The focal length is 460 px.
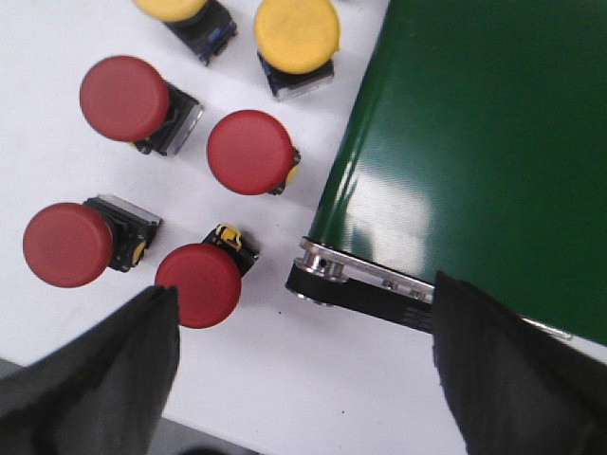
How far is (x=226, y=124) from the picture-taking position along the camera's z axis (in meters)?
0.20

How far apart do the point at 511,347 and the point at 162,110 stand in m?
0.17

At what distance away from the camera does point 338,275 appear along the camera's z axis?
0.21 m

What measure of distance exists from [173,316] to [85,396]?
3.9 cm

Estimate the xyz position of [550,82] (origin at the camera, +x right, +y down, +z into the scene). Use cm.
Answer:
(10.9, -5.5, 20.9)

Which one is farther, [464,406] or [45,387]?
[464,406]

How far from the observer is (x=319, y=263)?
0.688 feet

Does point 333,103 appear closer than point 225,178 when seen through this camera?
No

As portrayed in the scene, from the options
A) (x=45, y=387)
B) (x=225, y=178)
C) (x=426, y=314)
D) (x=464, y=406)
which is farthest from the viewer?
(x=426, y=314)

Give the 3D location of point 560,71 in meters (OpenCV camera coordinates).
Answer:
(0.114, -0.060, 0.208)

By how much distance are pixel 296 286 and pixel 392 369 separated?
0.11 m

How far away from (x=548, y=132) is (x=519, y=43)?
1.64 inches

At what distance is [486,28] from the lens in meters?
0.21

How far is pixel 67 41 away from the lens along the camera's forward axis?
0.27 m

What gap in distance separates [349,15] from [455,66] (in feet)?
0.30

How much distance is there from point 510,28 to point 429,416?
0.728 feet

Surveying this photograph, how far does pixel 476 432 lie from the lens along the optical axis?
0.09 meters

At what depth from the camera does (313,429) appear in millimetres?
286

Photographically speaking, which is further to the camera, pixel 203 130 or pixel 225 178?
pixel 203 130

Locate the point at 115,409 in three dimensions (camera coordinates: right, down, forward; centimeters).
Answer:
(-3.2, 3.4, 7.9)

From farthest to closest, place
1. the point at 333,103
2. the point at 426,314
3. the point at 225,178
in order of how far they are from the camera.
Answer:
the point at 333,103 → the point at 426,314 → the point at 225,178

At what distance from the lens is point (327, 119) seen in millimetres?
274

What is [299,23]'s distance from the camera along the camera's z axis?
20.1 cm
